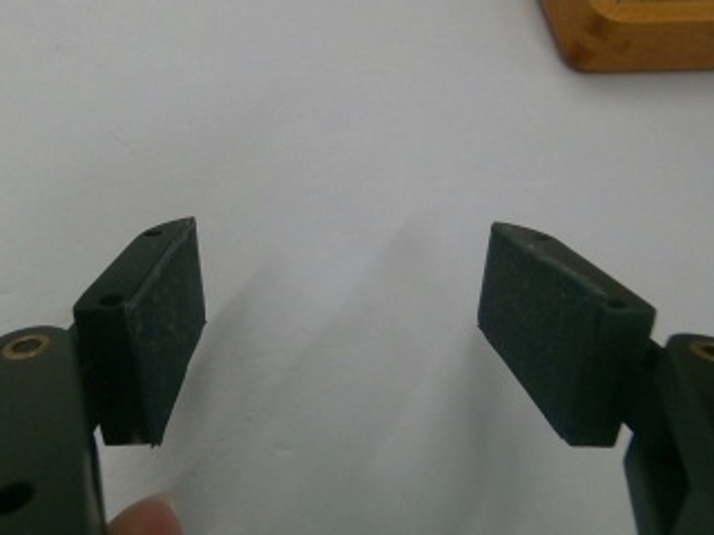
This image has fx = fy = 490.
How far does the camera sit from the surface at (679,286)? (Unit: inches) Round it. 5
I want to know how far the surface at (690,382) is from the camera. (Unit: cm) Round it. 7
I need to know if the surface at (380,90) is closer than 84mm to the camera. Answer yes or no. no
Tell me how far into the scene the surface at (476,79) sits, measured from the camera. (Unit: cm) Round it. 16
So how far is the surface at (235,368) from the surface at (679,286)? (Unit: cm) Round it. 12
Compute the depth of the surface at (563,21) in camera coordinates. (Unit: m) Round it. 0.17
